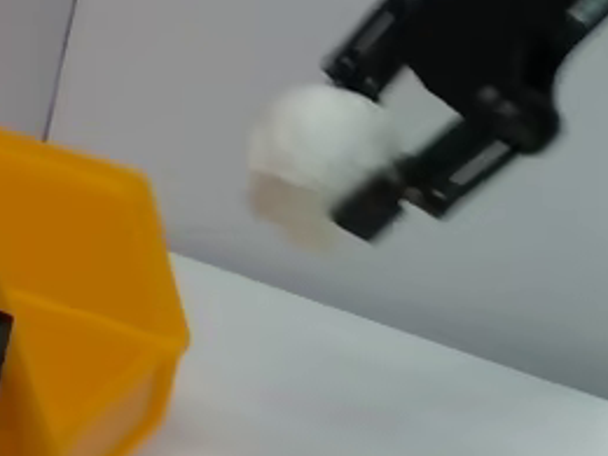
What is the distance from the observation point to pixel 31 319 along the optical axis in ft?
1.901

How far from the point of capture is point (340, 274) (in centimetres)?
91.8

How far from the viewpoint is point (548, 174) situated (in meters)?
0.871

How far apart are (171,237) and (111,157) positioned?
65 mm

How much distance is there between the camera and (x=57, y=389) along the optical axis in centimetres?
56.7

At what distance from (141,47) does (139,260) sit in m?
0.377

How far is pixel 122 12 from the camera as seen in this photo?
3.018 ft

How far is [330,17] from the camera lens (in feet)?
2.905

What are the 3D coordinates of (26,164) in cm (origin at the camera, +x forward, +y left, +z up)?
(57.4, 11.0, 2.5)

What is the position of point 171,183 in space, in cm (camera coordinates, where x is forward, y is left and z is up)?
(93.6, 8.6, 2.9)

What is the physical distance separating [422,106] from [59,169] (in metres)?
0.356

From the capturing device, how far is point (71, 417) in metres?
0.484

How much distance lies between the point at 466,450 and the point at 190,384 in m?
0.140

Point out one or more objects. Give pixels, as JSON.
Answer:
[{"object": "paper ball", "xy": [312, 162]}]

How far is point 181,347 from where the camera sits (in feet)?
1.864
